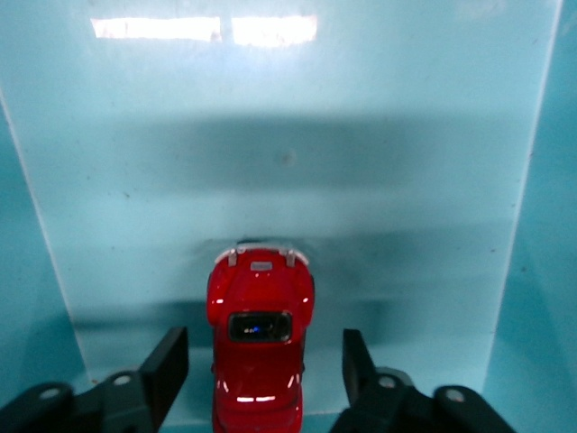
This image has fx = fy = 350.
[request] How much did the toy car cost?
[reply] I can't tell the toy car's price from the photo.
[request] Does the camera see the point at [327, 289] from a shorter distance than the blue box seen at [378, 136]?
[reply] No
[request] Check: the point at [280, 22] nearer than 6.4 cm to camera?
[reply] No
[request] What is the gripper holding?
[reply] The gripper isn't holding anything; its jaws are open on either side of the toy car.
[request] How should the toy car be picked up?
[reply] Gently, by its sides.
